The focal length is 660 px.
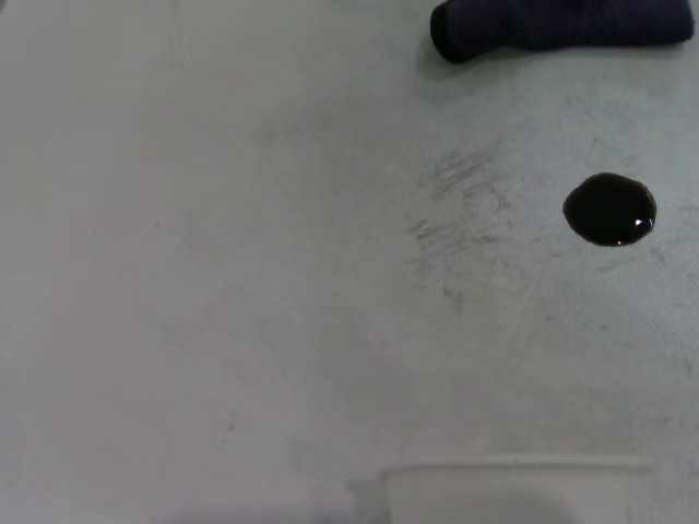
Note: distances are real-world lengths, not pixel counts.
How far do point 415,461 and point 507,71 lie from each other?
171 millimetres

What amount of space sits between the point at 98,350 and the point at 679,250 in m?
0.218

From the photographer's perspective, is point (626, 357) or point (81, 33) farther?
point (81, 33)

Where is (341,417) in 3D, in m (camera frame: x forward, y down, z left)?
(0.231, 0.053, 0.000)

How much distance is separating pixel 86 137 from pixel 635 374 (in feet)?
0.831

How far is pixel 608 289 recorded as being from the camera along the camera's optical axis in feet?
0.777

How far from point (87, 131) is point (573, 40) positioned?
0.222m

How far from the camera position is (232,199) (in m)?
0.283

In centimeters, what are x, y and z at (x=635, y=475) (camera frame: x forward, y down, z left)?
(20.8, 6.5, -9.0)

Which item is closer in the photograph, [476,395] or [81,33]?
[476,395]

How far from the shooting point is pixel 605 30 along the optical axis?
0.914 feet

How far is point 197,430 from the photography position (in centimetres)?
23.7

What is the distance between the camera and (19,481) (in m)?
0.238

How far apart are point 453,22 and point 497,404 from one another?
15.6 centimetres

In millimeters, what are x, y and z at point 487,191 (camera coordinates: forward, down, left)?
(264, -29, -58)

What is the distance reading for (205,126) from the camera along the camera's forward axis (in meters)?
0.305

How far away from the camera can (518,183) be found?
0.863 ft

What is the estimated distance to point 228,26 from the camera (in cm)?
33.3

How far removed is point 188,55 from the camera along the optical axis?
0.328 metres

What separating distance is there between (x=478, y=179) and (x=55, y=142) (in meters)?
0.196
